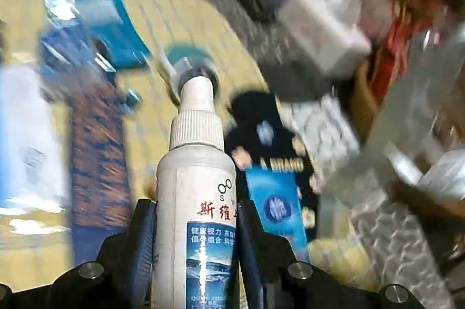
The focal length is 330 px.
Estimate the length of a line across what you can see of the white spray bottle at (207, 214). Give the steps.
True span ≈ 2.8 cm
Opposite edges: (157, 214), (236, 214)
Span in the image = 236 - 157 = 79 px
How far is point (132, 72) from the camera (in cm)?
36.9
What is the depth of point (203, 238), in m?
0.102
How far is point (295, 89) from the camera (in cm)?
48.6
